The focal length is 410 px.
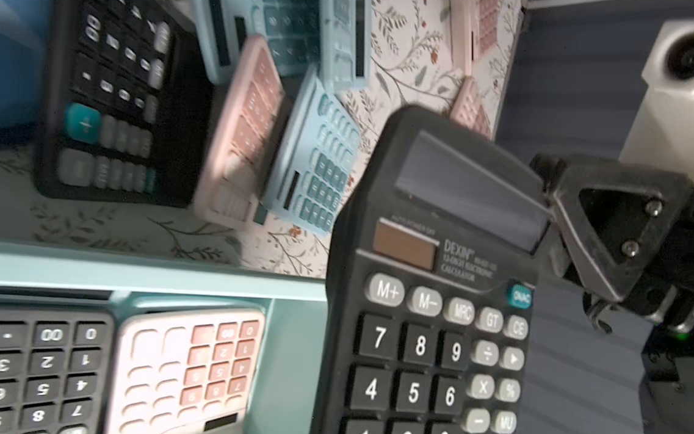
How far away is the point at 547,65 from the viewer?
0.754m

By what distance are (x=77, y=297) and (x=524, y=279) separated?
0.268 meters

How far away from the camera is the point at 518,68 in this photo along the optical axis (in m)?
0.787

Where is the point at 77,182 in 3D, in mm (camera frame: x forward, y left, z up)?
(216, 141, 16)

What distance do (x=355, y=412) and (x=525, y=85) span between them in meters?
0.768

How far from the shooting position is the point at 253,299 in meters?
0.344

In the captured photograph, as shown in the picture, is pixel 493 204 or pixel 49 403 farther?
pixel 49 403

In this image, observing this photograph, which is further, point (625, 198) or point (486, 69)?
point (486, 69)

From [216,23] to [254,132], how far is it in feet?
0.232

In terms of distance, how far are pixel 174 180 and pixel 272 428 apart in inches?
8.47

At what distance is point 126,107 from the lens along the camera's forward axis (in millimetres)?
249

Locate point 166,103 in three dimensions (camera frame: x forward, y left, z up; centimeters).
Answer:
(29.5, 12.5, 7.2)

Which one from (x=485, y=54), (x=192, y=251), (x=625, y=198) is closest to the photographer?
(x=625, y=198)

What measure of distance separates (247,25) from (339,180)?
0.165 m

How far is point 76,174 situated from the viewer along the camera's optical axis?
0.709ft

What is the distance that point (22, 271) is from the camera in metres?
0.147

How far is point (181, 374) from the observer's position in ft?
1.002

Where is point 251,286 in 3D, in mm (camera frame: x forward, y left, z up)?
(227, 53, -38)

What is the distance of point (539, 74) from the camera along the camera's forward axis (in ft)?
2.501

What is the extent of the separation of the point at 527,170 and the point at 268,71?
0.195 meters

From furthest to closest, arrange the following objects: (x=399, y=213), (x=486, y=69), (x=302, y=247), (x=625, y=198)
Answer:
(x=486, y=69) → (x=302, y=247) → (x=625, y=198) → (x=399, y=213)

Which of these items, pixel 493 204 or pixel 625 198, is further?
pixel 625 198

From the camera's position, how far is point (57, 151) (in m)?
0.202
